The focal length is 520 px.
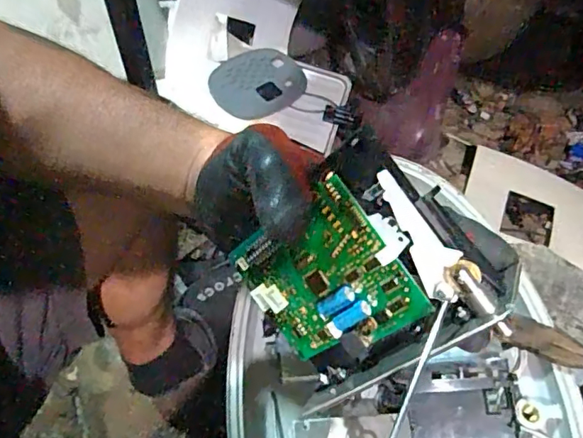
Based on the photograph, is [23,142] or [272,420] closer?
[23,142]

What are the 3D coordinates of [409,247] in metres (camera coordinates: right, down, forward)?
(0.051, 0.012, 0.222)

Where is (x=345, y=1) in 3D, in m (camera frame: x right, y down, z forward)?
(0.102, -0.410, 0.982)

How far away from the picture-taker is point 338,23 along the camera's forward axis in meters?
1.034

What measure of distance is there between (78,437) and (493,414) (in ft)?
2.078

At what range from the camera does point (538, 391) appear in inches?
17.74

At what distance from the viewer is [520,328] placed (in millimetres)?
430

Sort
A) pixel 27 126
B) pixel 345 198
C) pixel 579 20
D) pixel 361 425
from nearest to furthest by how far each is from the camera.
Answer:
pixel 345 198 < pixel 27 126 < pixel 361 425 < pixel 579 20

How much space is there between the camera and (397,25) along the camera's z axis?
99.4 centimetres

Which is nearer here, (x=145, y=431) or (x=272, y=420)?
(x=272, y=420)

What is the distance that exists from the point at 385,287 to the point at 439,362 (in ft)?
0.788

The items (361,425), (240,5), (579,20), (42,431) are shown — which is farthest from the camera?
(579,20)

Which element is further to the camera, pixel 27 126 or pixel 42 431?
pixel 42 431

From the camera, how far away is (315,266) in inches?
9.82

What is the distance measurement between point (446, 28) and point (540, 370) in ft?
2.314

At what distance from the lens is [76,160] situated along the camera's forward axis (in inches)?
13.23

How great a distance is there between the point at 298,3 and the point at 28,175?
0.770 m

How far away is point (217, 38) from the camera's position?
39.92 inches

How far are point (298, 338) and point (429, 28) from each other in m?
0.863

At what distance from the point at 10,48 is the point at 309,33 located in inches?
32.00

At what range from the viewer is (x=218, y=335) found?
0.723 metres

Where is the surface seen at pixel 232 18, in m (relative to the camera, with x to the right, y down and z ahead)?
(-0.113, -0.384, 1.002)

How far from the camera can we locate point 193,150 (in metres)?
0.313
